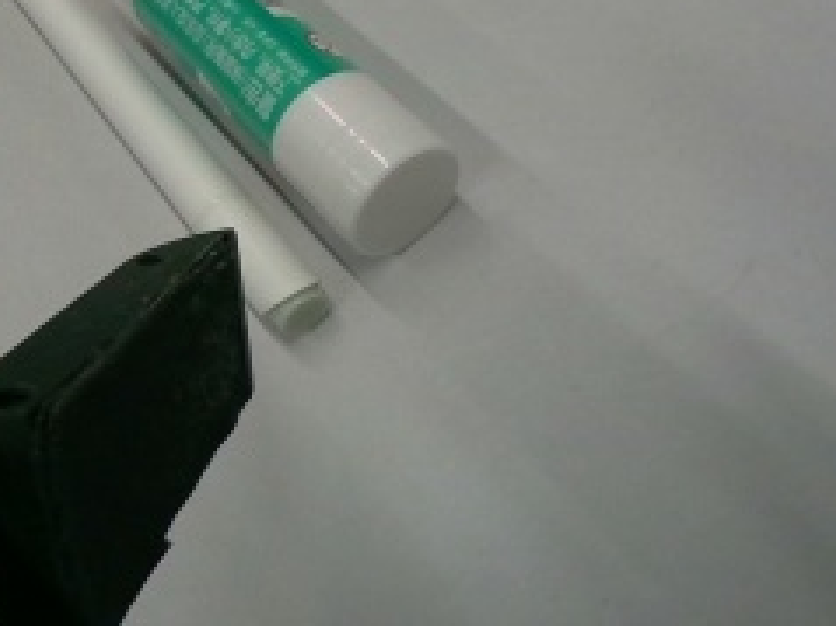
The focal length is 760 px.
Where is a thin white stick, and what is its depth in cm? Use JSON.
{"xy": [201, 194], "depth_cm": 15.1}
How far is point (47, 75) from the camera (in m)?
0.182
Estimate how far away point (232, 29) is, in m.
0.150
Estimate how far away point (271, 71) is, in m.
0.143
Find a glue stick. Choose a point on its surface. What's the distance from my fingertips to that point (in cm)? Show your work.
Where the fingertips would meet: at (583, 264), depth ≈ 11.2 cm
Glue stick: at (358, 155), depth ≈ 13.4 cm
Ahead = object depth − fingertip depth = 13.4 − 11.2 = 2.2 cm
Right of the fingertips ≈ -3.8 cm
Down from the fingertips ≈ -1.7 cm
Distance = √(ahead² + right² + down²) = √(2.2² + (-3.8)² + (-1.7)²) = 4.7 cm
